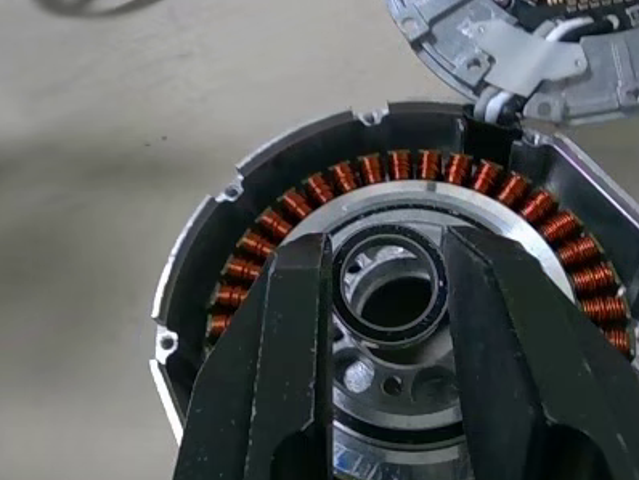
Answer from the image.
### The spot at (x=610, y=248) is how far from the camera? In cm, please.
Looks like 12.1 cm.

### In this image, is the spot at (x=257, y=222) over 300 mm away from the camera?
no

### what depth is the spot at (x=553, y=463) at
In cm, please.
Depth: 6.6 cm.

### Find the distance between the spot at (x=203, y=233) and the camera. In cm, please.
Around 12.9 cm.

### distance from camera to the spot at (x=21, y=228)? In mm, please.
I'd estimate 171 mm.

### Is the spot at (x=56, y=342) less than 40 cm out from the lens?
yes

